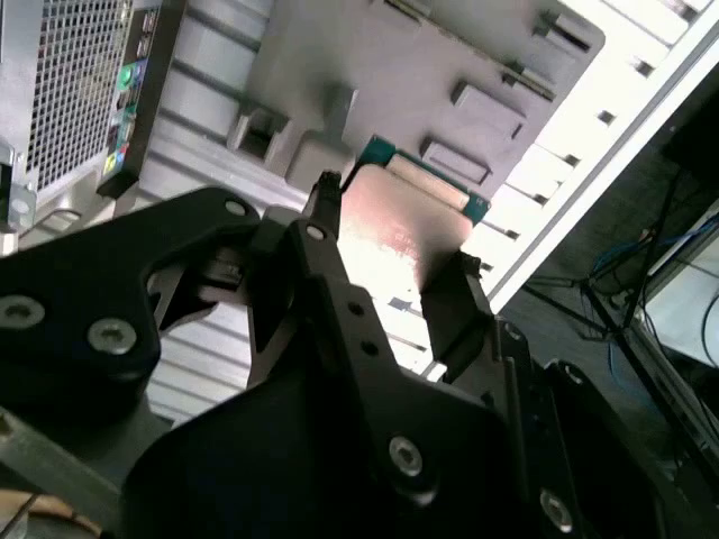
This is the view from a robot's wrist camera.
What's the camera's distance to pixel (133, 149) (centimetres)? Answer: Maybe 35.3 centimetres.
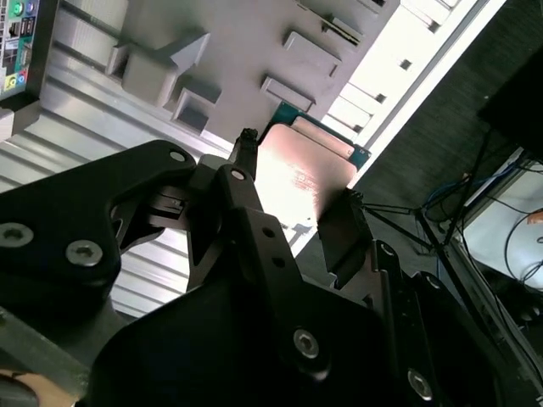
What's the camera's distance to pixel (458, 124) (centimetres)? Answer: Maybe 123.0 centimetres.
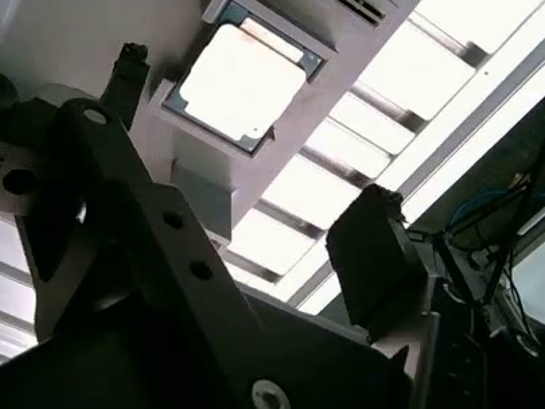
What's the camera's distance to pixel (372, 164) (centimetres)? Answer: Maybe 27.8 centimetres.
